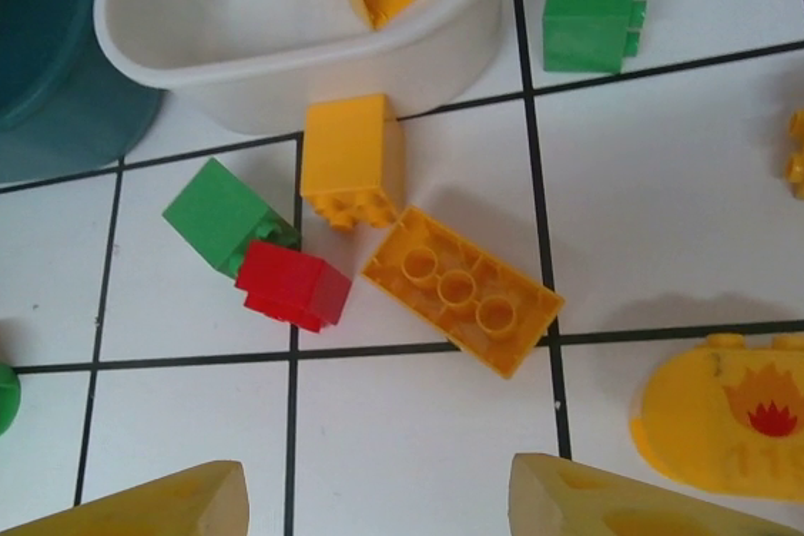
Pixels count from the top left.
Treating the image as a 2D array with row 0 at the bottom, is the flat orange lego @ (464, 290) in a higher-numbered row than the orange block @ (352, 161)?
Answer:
no
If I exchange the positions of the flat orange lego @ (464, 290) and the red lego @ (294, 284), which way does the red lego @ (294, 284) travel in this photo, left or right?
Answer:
right
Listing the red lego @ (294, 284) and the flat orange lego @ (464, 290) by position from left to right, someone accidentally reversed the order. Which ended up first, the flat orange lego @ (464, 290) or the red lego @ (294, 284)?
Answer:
the flat orange lego
